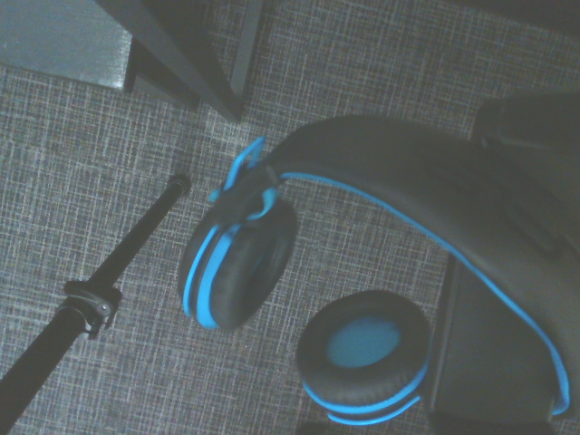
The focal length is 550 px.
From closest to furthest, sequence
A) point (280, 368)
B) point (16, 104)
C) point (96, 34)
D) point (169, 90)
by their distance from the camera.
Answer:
point (96, 34) → point (169, 90) → point (16, 104) → point (280, 368)

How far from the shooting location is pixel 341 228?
82.0 cm

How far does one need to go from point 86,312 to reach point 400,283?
0.52 meters

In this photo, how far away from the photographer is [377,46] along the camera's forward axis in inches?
31.01

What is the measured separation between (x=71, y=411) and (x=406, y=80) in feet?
2.29

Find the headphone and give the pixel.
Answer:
(362, 299)

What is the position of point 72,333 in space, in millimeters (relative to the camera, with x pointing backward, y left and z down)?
(-399, 157, 87)

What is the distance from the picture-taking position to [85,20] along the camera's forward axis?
0.33 m

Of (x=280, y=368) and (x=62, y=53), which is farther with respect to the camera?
(x=280, y=368)

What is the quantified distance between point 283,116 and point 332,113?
0.233 ft

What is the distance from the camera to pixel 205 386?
840 millimetres

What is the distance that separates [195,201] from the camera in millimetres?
800

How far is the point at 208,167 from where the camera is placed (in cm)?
79.3

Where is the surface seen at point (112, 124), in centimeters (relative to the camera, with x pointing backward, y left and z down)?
(-77.5, 25.0, -12.4)

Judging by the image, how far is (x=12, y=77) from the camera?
0.76 m

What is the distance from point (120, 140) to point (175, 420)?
429mm

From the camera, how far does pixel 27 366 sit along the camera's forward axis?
35.0 centimetres

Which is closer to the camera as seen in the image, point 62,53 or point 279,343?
point 62,53
